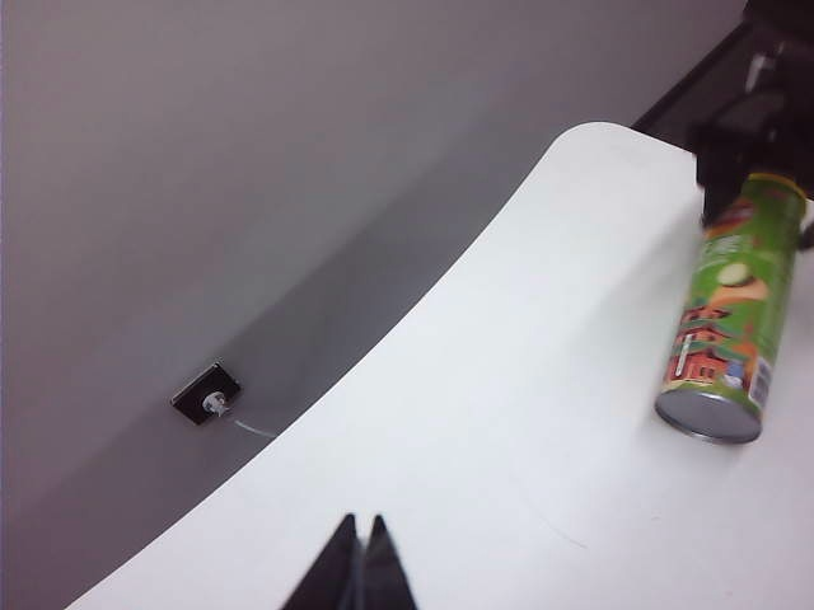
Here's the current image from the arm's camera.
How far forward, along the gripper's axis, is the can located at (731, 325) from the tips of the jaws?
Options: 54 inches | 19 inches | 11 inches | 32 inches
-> 11 inches
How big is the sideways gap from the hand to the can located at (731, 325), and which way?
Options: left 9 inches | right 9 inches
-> right 9 inches
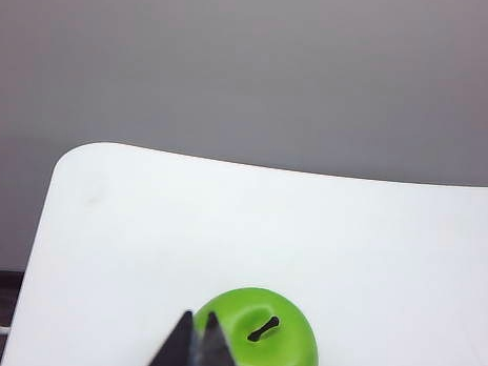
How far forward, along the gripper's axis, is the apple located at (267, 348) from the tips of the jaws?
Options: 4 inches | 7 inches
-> 4 inches
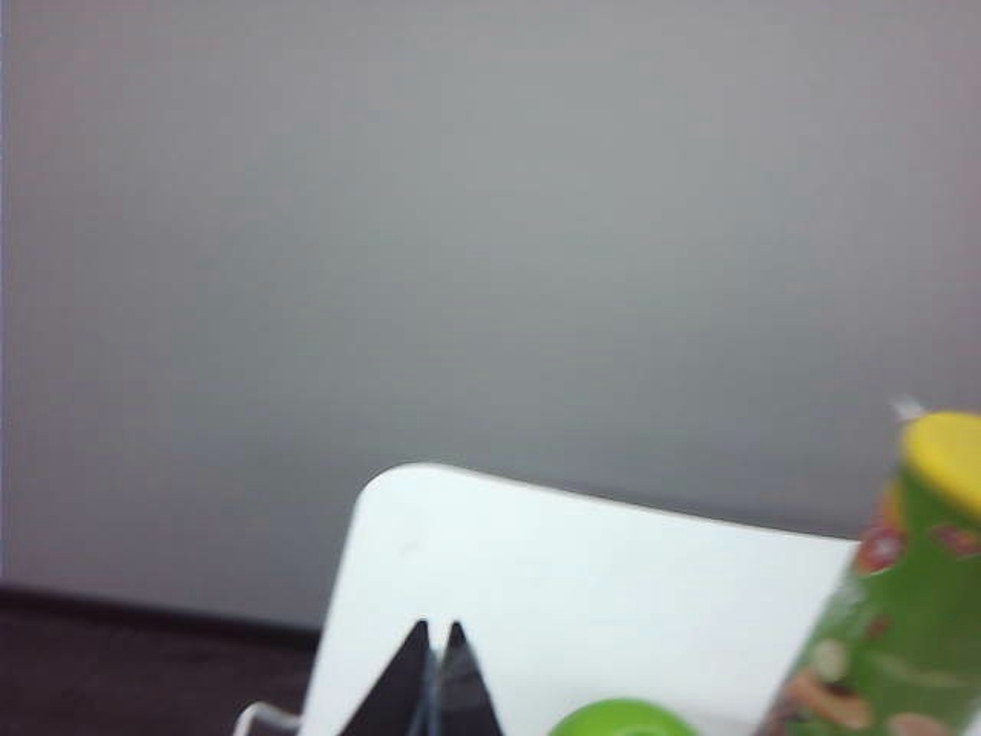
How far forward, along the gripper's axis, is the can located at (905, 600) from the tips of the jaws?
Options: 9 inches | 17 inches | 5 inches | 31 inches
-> 5 inches
